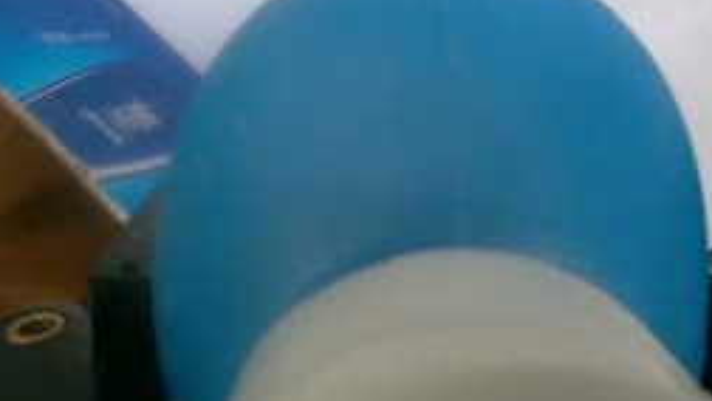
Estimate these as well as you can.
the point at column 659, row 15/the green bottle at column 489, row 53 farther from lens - Not visible.
